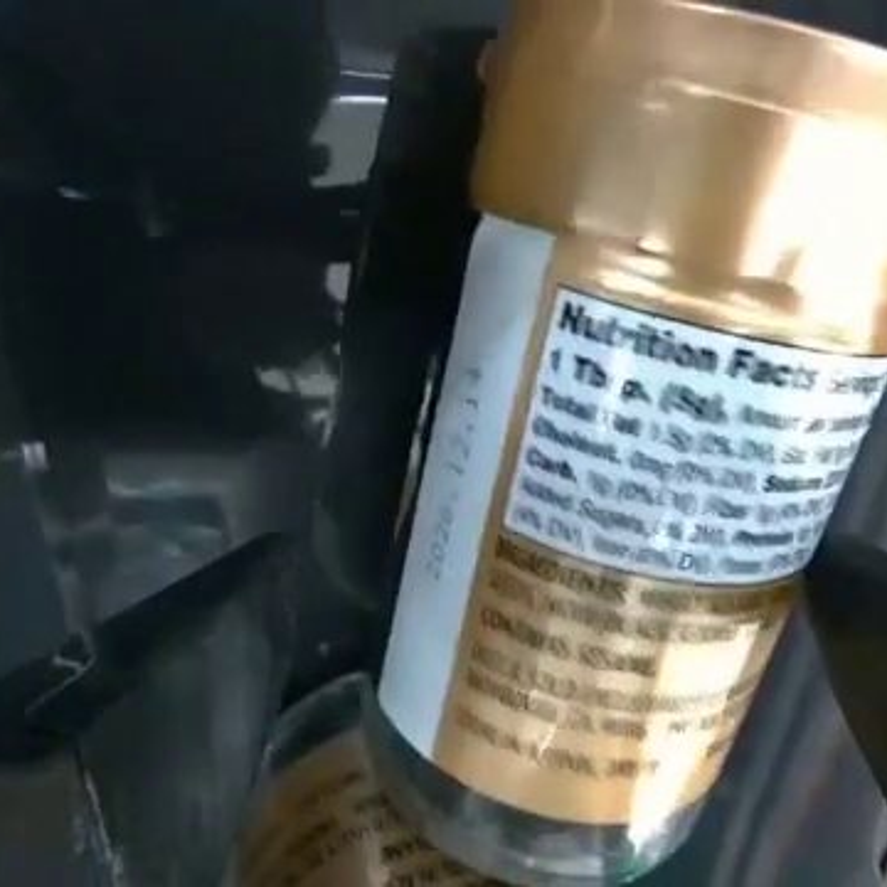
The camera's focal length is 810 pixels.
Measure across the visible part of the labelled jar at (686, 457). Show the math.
Real size ≈ 4.6 cm
Edge pixels: (436, 412), (841, 486)
Size in pixels = √((841 − 436)² + (486 − 412)²) = 412 px
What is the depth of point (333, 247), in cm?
11.6
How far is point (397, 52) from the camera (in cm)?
10.8
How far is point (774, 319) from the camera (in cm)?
7.7
